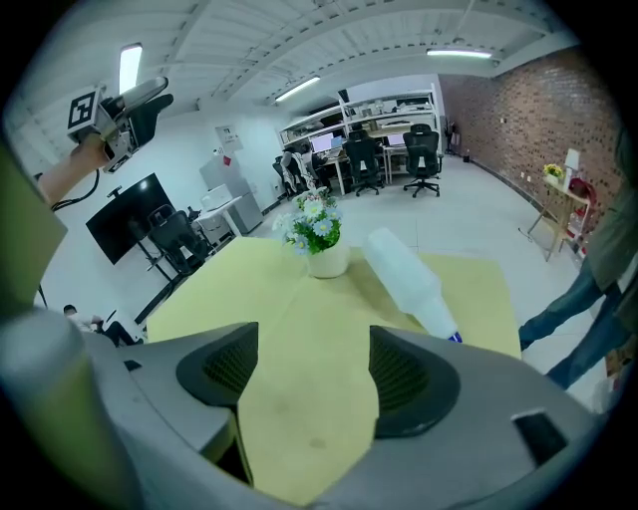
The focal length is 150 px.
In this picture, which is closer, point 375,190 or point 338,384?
point 338,384

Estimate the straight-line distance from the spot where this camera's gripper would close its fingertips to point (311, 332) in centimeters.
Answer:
16.4

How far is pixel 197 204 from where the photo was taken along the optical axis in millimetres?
2250

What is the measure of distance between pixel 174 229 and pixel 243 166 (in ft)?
6.896

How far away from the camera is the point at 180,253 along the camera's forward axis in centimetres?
145.6

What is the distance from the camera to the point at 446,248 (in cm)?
114.2

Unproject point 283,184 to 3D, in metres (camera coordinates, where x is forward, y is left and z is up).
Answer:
(3.843, 0.840, 1.810)

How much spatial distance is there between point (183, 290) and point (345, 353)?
2.030 feet

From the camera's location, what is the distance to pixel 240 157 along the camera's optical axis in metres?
2.654

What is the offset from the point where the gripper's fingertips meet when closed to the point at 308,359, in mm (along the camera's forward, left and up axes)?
(102, 3, -117)

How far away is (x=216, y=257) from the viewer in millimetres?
596

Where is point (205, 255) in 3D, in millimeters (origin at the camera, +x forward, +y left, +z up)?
(1668, 1375, -50)

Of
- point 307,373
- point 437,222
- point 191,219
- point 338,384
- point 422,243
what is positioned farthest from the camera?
point 191,219

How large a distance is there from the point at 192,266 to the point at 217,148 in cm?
226.1

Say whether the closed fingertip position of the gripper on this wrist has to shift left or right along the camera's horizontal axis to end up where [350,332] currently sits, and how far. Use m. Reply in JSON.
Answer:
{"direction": "right", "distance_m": 0.065}

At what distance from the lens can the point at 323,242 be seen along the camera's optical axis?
26.6cm

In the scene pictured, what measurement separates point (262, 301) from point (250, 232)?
2733 millimetres

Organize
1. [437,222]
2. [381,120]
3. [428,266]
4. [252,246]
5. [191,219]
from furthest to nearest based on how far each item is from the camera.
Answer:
[381,120]
[191,219]
[437,222]
[252,246]
[428,266]

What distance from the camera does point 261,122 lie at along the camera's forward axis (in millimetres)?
2877

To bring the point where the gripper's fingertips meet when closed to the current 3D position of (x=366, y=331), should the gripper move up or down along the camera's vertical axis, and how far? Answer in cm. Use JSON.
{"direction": "down", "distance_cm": 7.5}

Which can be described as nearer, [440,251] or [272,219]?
[440,251]

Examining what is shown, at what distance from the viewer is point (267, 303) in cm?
32.5

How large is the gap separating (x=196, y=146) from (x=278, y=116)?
99.62 inches

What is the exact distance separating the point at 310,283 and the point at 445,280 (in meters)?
0.281

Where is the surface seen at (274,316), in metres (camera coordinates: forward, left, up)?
(0.292, 0.083, -0.134)

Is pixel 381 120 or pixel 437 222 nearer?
pixel 437 222

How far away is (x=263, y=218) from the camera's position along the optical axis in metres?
3.162
